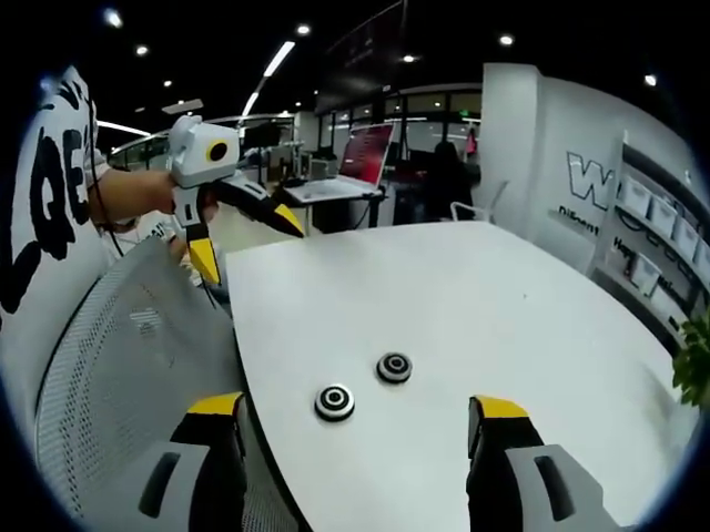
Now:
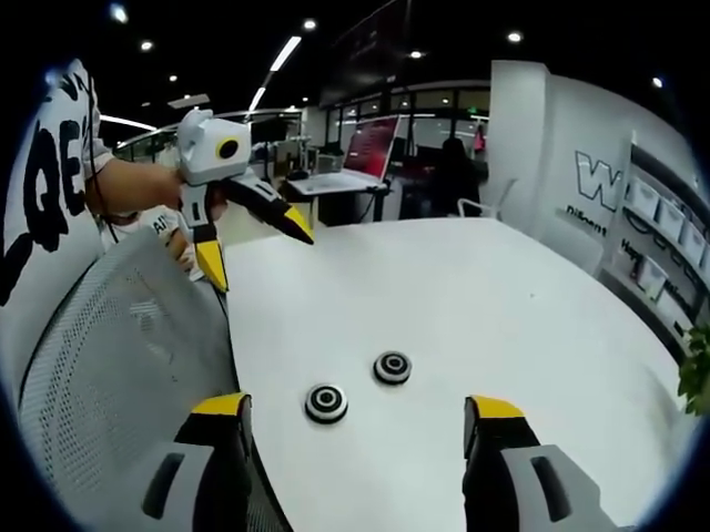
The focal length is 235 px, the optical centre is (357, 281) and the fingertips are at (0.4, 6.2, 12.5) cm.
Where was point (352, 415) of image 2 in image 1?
[358, 413]
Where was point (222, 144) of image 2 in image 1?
[212, 147]
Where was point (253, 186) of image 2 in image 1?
[243, 186]
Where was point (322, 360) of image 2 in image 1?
[324, 363]
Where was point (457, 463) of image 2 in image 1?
[461, 463]
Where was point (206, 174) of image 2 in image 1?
[198, 177]
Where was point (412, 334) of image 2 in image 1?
[410, 334]
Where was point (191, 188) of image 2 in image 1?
[183, 191]
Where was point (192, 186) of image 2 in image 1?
[184, 189]
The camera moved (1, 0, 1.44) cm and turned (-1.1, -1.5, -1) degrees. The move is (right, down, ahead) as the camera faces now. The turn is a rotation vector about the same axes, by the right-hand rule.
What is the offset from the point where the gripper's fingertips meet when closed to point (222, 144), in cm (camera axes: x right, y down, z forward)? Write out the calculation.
Same point in image 1: (212, 147)
Lens distortion: too large to triangulate
Depth by eye ≈ 17.2 cm
Right of the camera ≈ -13.2 cm
Down from the camera ≈ -13.4 cm
From the fingertips = (right, down, depth) - fingertips = (-13.2, -13.4, 17.2) - (0.4, 6.2, 12.5) = (-13.6, -19.6, 4.7) cm
If I closed now, would that point be between the fingertips? no
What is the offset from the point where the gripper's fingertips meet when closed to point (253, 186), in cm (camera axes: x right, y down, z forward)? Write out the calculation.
Same point in image 1: (243, 186)
Lens distortion: too large to triangulate
Depth by eye ≈ 22.5 cm
Right of the camera ≈ -11.5 cm
Down from the camera ≈ -10.5 cm
From the fingertips = (right, down, depth) - fingertips = (-11.5, -10.5, 22.5) - (0.4, 6.2, 12.5) = (-11.9, -16.7, 10.0) cm
If I closed now, would that point be between the fingertips? no
